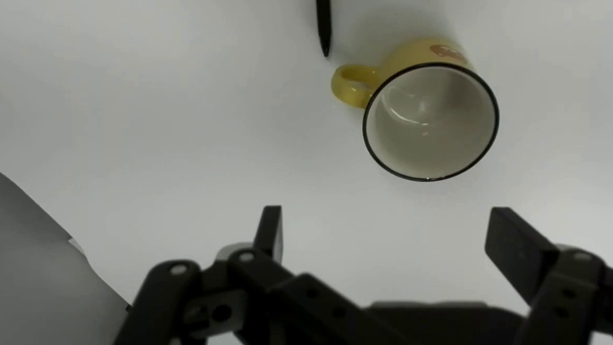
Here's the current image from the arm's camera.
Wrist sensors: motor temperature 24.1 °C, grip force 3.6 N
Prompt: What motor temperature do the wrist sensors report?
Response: The motor temperature is 24.1 °C.

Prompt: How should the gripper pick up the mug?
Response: Hold it gently by the handle or sides and keep it steady so it doesn't get knocked or dropped.

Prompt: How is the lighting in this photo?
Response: Fairly dim, with soft shadows

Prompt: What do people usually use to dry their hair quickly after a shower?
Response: A hair dryer

Prompt: What's the camera depth reading for the pen located at x=324, y=20?
Response: about 33.2 cm

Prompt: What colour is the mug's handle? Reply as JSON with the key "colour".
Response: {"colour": "yellow"}

